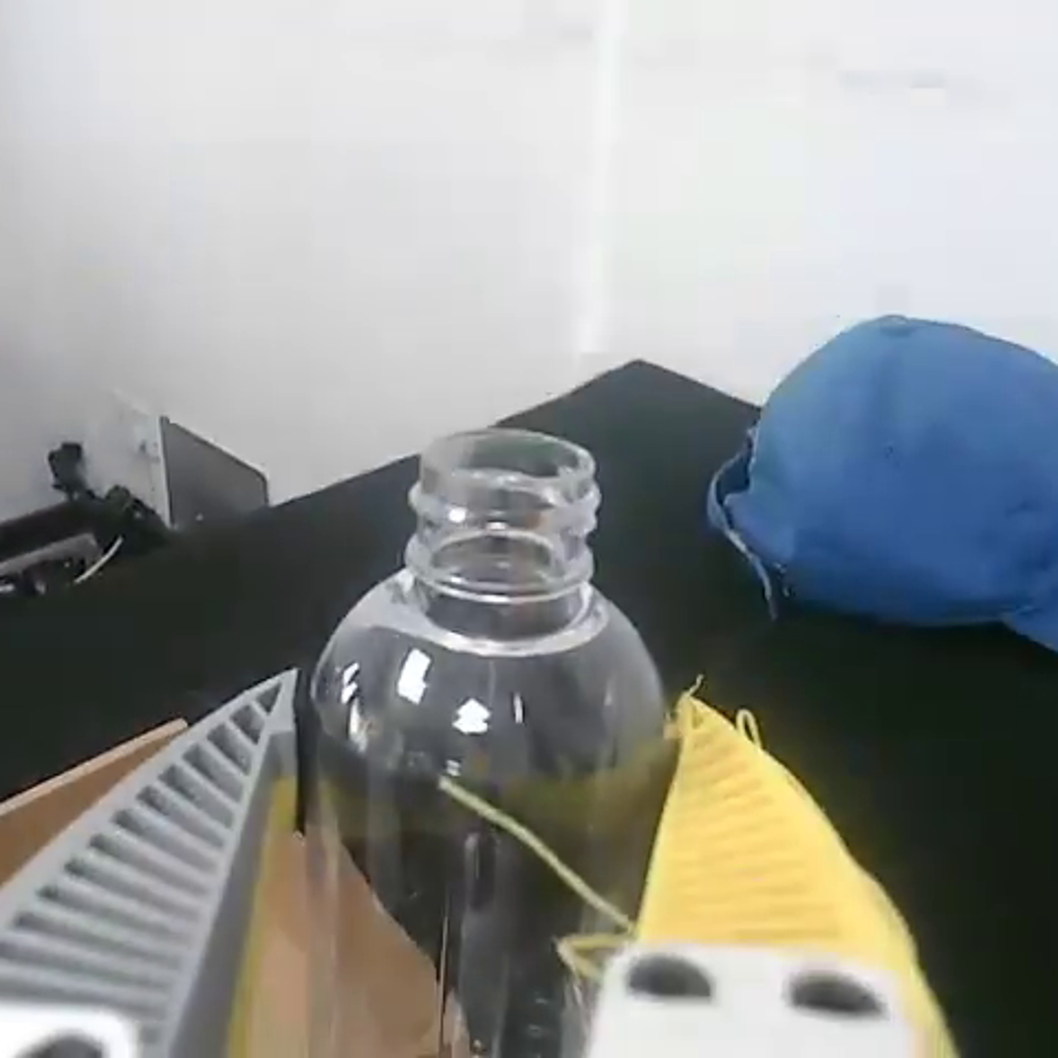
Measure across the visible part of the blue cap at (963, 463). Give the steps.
Physical span: about 13.7 cm
Opposite edges: (923, 625), (995, 338)
Span in pixels = sqrt((995 - 923)^2 + (625 - 338)^2) = 296 px
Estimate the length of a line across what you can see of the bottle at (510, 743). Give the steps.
Physical span: about 4.0 cm
Opposite edges: (314, 730), (673, 755)
Span in pixels = sqrt((673 - 314)^2 + (755 - 730)^2) = 360 px
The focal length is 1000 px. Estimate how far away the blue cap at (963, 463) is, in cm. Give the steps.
Depth = focal length * physical span / span in pixels = 1000 * 13.7 / 296 = 46.3 cm
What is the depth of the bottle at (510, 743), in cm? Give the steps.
Depth = focal length * physical span / span in pixels = 1000 * 4.0 / 360 = 11.1 cm
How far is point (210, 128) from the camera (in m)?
1.09
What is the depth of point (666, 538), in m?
0.58
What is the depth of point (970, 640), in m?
0.50
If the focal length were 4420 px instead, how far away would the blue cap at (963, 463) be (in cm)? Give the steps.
Depth = focal length * physical span / span in pixels = 4420 * 13.7 / 296 = 204.6 cm
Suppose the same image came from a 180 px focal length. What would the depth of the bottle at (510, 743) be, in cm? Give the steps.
Depth = focal length * physical span / span in pixels = 180 * 4.0 / 360 = 2.0 cm
